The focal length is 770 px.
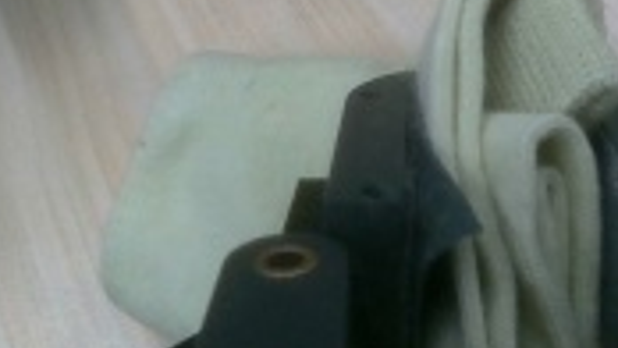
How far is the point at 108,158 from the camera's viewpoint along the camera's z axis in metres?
0.162

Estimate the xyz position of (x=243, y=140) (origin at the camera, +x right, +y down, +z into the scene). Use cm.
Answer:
(-0.9, -0.5, 11.5)

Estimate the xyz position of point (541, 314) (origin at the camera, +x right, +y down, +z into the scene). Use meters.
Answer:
(0.024, 0.014, 0.079)

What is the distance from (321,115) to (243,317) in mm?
50

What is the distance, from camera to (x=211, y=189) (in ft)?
0.384

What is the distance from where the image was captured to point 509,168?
80mm

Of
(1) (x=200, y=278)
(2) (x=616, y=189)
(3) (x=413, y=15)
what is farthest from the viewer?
(3) (x=413, y=15)

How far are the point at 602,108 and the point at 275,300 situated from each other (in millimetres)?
46

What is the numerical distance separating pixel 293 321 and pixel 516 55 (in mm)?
48

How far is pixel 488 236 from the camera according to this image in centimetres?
7.8

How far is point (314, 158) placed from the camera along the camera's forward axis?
107mm

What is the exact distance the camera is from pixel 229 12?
16.0 cm

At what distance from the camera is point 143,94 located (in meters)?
0.163

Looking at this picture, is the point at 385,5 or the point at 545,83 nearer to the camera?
the point at 545,83

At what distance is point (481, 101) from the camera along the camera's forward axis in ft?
0.285

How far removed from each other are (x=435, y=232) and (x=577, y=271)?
0.056 feet

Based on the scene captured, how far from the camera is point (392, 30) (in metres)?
0.141

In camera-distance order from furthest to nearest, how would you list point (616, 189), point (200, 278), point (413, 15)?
point (413, 15) → point (200, 278) → point (616, 189)

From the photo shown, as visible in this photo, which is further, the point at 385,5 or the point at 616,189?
the point at 385,5

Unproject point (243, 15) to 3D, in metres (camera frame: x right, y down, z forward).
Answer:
(-0.013, -0.032, 0.158)

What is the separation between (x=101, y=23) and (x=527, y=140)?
4.75 inches
